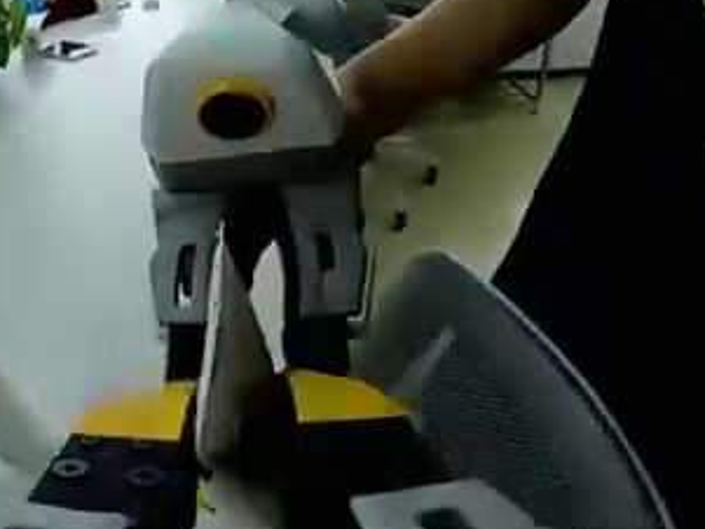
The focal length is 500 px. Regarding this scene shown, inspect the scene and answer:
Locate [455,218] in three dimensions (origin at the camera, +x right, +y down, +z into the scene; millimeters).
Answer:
(379, -151, 1786)

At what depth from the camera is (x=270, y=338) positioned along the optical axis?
16.78 inches

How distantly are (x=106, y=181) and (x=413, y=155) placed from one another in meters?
1.538

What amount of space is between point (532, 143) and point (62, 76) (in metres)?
2.012

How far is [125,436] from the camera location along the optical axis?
85 millimetres

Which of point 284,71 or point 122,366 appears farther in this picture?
point 122,366

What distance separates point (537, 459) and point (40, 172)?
0.671 meters

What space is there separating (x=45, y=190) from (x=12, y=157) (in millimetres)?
131

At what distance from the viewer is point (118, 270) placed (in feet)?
1.537

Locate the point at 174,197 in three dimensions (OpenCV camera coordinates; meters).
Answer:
(-0.073, -0.027, 0.192)

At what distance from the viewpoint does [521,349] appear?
253 mm

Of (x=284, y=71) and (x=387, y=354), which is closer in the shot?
(x=284, y=71)

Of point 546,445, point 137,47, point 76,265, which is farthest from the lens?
point 137,47

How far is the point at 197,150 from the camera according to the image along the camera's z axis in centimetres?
16.8

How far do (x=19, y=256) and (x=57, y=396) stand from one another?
0.672 ft

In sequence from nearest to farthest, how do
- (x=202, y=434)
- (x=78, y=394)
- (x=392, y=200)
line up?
(x=202, y=434), (x=78, y=394), (x=392, y=200)

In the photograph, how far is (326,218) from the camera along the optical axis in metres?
0.192

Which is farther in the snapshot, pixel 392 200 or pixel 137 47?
pixel 392 200

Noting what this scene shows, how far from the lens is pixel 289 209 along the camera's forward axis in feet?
0.635

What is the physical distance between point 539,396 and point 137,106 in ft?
2.466

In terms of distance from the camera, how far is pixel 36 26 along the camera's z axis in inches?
34.36

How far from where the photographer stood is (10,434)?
26.0cm

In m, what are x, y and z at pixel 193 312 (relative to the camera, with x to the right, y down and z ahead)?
(-0.056, 0.018, 0.173)
